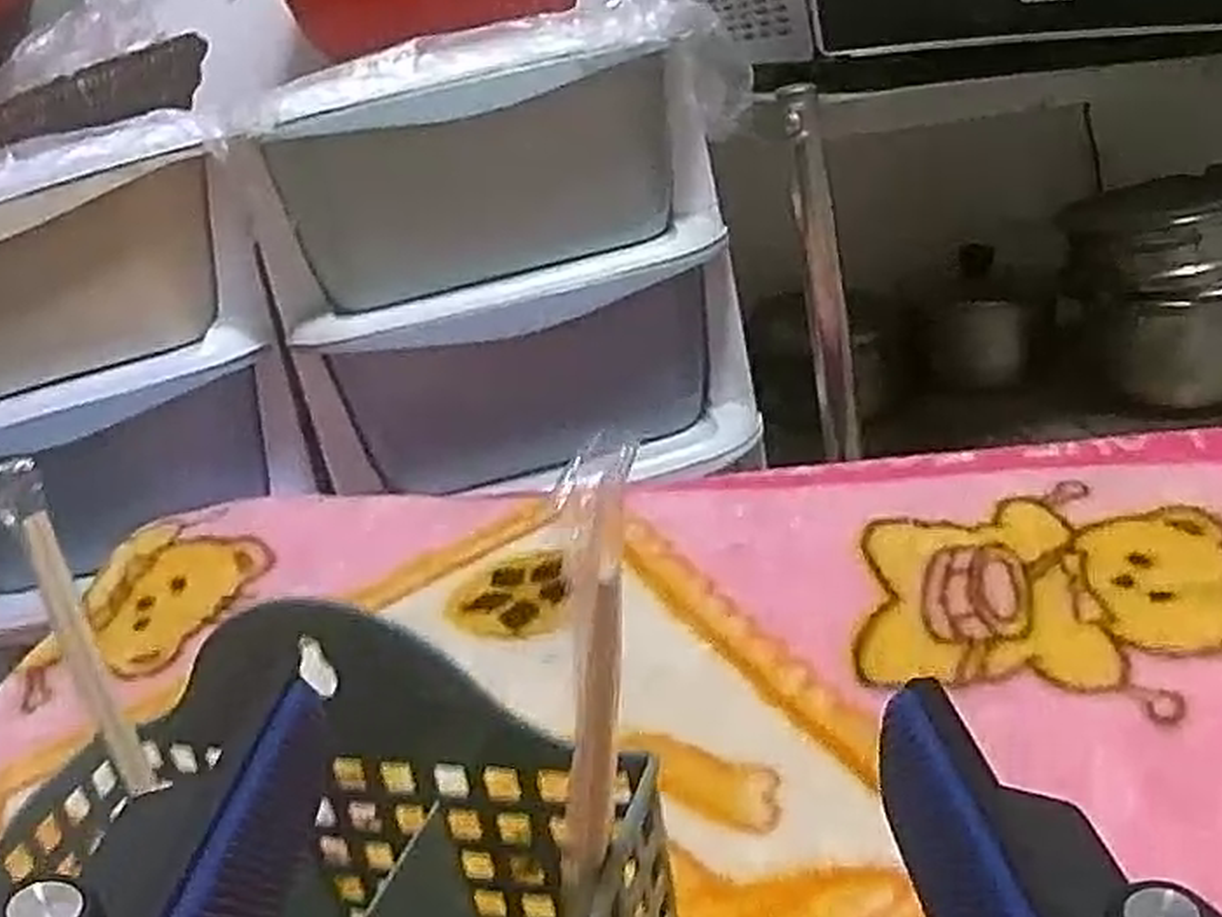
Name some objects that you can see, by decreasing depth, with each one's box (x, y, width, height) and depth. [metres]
1. stainless steel pot: [748, 293, 164, 136], 1.084 m
2. stainless steel pot: [924, 244, 127, 148], 1.052 m
3. plastic storage bin: [291, 216, 436, 277], 0.817 m
4. plastic storage bin: [258, 40, 415, 272], 0.737 m

